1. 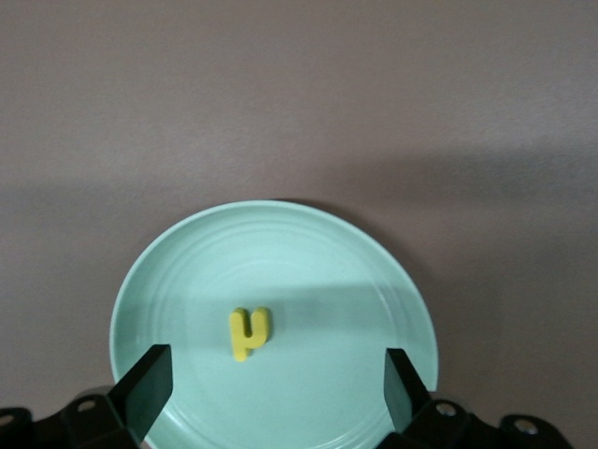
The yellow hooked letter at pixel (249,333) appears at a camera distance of 23.3 cm.
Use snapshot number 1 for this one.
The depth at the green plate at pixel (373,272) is 21.6 cm.
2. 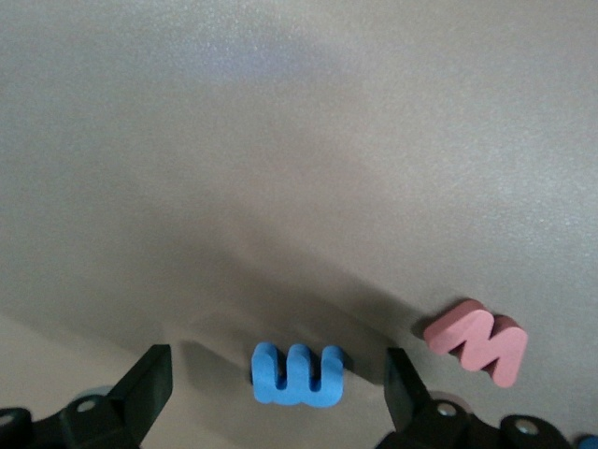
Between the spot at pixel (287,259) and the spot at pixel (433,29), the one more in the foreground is the spot at pixel (433,29).
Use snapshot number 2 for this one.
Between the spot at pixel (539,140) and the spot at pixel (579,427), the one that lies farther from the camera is the spot at pixel (579,427).
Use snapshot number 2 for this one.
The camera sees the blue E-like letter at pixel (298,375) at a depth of 14.4 cm.
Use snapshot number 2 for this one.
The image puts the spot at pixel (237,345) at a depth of 15.1 cm.
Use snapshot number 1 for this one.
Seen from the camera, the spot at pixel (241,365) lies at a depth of 24.3 cm.
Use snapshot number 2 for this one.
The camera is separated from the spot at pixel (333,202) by 13.1 cm.
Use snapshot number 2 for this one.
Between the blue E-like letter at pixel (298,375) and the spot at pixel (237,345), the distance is 2.8 cm.
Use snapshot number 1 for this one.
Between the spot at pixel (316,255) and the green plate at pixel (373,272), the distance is 3.5 cm.
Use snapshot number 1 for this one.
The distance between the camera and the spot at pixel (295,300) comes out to 23.1 cm.
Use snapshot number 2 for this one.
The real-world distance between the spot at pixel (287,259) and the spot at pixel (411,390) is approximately 6.2 cm.
